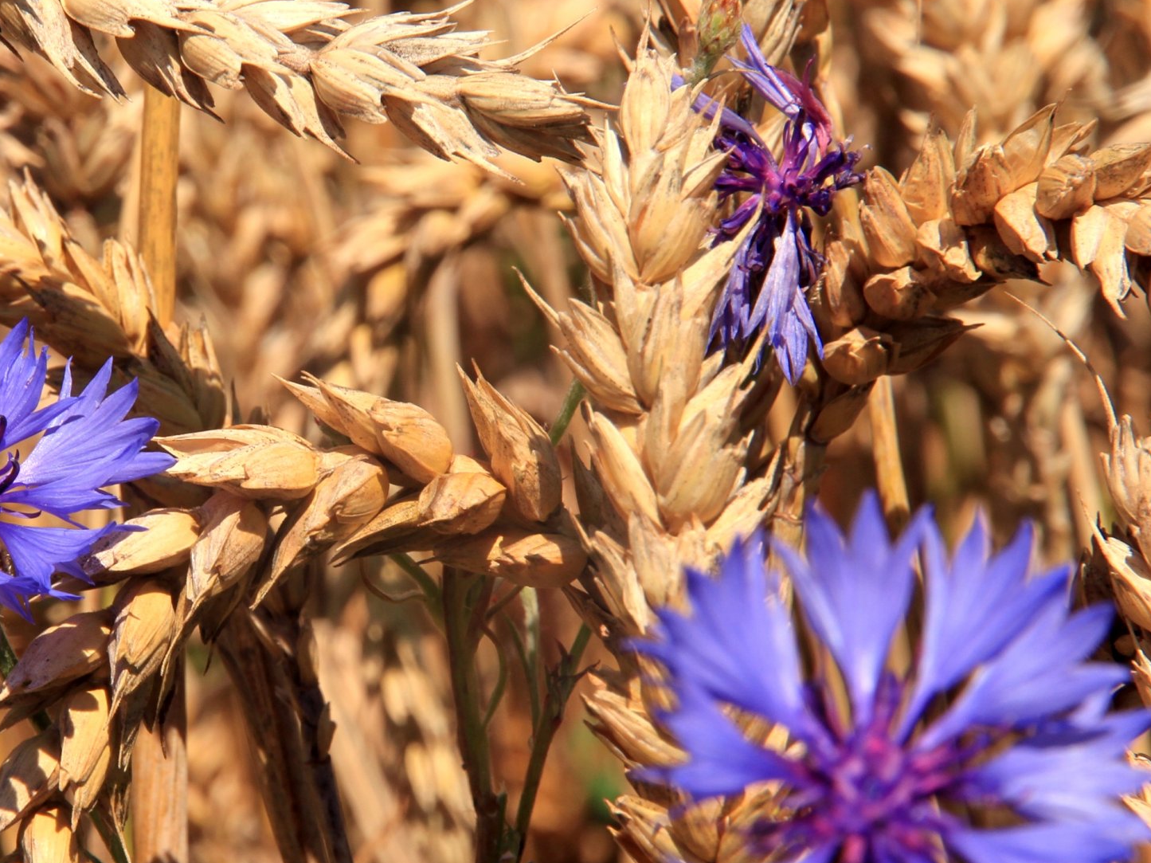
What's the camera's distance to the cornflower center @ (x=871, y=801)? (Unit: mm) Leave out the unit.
149

